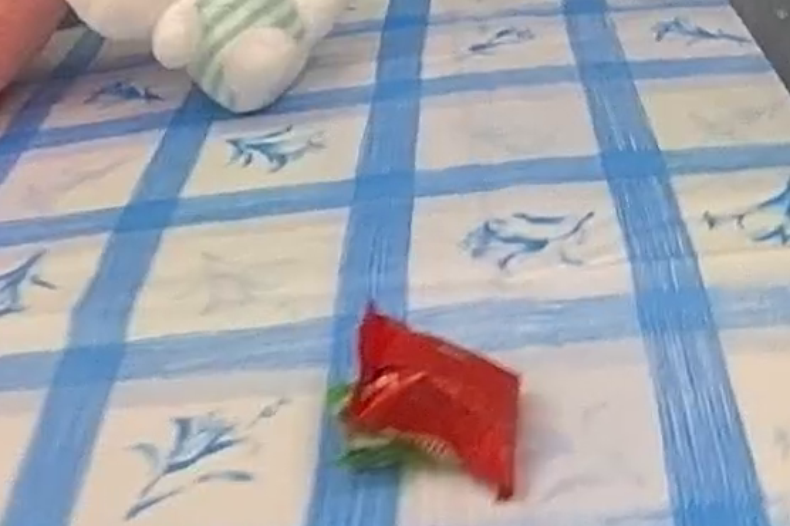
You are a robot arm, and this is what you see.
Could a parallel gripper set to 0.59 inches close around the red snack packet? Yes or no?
no
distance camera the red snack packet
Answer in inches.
13.0
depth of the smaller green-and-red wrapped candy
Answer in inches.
13.7
